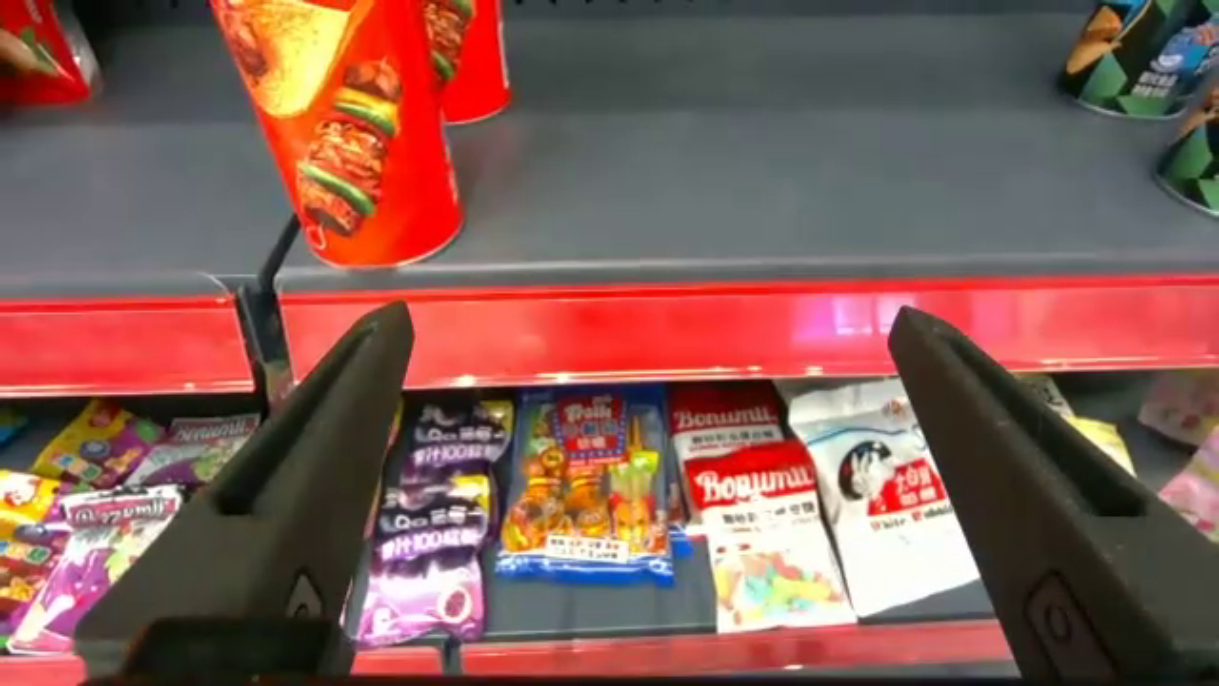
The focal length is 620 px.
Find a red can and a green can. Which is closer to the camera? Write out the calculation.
Red can: pixel (336, 69), depth ≈ 20.5 cm
Green can: pixel (1145, 54), depth ≈ 32.2 cm
Comparison: 20.5 < 32.2
Closer to the camera: red can
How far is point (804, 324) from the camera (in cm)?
25.5
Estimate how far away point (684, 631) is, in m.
0.55
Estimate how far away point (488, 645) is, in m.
0.56
